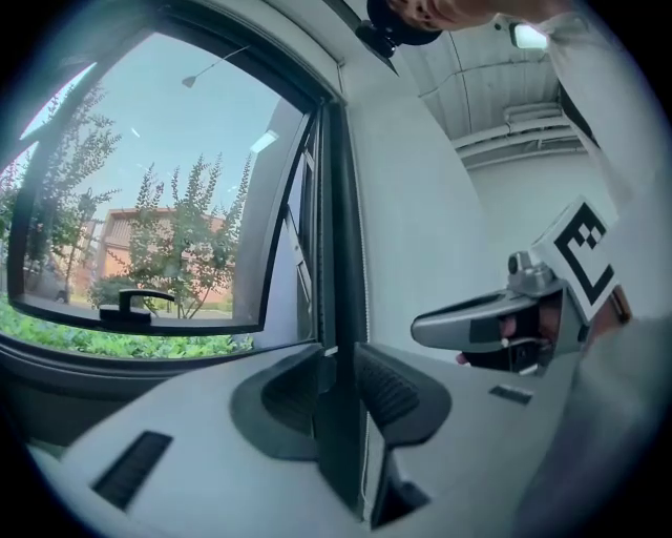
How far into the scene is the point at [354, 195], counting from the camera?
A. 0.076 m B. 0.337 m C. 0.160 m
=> B
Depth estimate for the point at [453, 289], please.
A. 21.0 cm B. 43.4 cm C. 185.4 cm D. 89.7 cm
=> A
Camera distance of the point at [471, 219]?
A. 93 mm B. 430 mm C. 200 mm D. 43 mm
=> C
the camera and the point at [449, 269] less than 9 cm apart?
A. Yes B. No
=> B
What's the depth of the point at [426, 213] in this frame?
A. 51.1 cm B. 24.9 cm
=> B
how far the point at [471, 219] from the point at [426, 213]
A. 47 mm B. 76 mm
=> B
